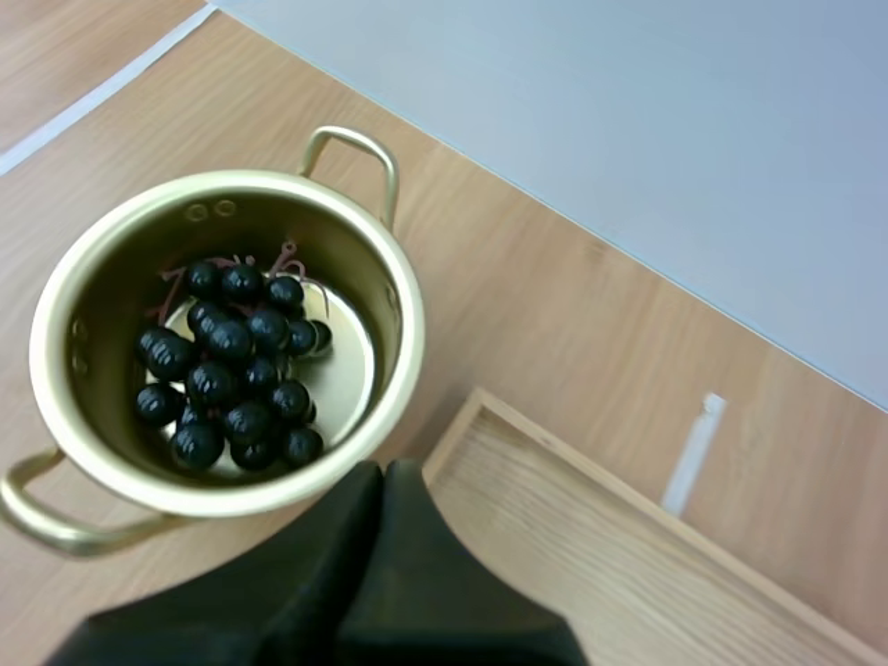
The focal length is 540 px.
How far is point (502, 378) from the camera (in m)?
0.321
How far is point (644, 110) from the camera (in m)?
0.422
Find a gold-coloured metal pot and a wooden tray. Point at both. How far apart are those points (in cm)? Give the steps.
Gold-coloured metal pot: pixel (219, 214), depth: about 26.6 cm
Wooden tray: pixel (645, 593), depth: about 27.7 cm
Difference in the image plane: about 28.9 cm
Depth difference = 27.7 - 26.6 = 1.1 cm
Total distance = sqrt(difference in the image plane^2 + depth difference^2) = sqrt(28.9^2 + 1.1^2) = 28.9 cm
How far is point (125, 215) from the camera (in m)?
0.248
